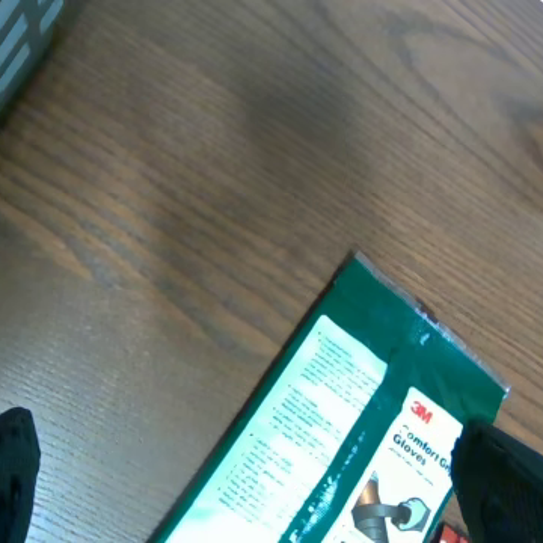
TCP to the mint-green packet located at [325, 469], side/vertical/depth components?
41 millimetres to the right, 143 millimetres down and 122 millimetres forward.
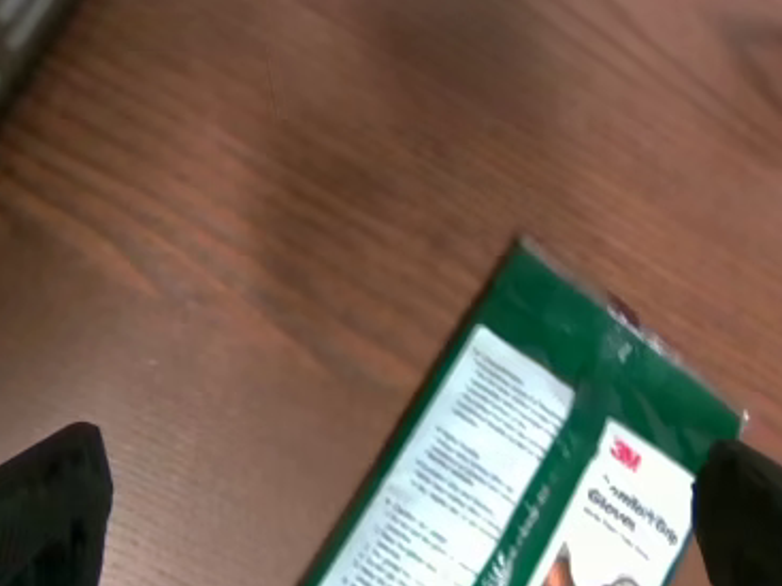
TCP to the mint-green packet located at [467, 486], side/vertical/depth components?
23 millimetres to the right, 138 millimetres down and 129 millimetres forward.
